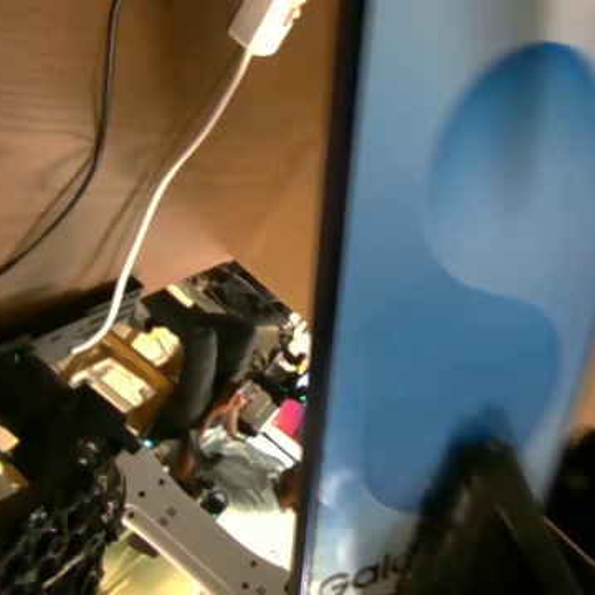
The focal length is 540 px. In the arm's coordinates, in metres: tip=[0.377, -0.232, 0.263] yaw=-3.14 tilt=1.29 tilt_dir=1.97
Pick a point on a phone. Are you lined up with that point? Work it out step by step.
Phone: pixel (508, 98)
Going straight down, the gripper lands at: (311, 453)
Gap right in the image ≈ 0.067 m
Gap up in the image ≈ 0.011 m
Image right, in the arm's axes = (cos(yaw), sin(yaw)) = (cos(-3.14), sin(-3.14)) = (-1.000, -0.002)
Image up, in the arm's axes = (-sin(yaw), cos(yaw)) = (0.002, -1.000)
Move = gap right * image right + gap up * image up = 0.067 * (-1.000, -0.002) + 0.011 * (0.002, -1.000) = (-0.067, -0.011) m
Target = tip + move = (0.377, -0.232) + (-0.067, -0.011) = (0.310, -0.243) m
Distance to move = sqrt((-0.067)^2 + (-0.011)^2) = 0.068 m
Lined up (within 0.02 m)? 0.068 >= 0.02, so no
